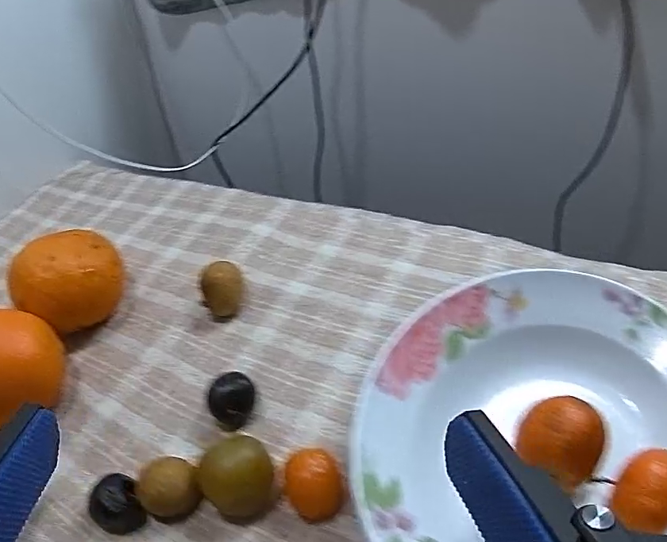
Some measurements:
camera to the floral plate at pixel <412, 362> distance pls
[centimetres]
Relative to the camera, the floral plate at pixel <412, 362> sits at a depth of 20.5 cm.
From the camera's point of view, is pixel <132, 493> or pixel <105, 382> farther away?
Given pixel <105, 382> and pixel <132, 493>, the farther one from the lens is pixel <105, 382>.
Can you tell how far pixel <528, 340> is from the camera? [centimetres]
From where the picture was taken, pixel <528, 340> is about 22.1 cm away.
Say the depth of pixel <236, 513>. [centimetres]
From the viewpoint of this photo, pixel <236, 513> is 17.6 cm away.
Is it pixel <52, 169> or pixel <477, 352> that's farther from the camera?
Between pixel <52, 169> and pixel <477, 352>, the one lying at greater depth is pixel <52, 169>.
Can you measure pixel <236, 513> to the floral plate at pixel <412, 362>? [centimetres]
distance from pixel <236, 513> to the floral plate at pixel <412, 362> is roughly 9.6 cm
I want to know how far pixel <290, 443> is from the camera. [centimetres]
Along the camera's viewing axis, pixel <290, 443> is 21.1 cm out.
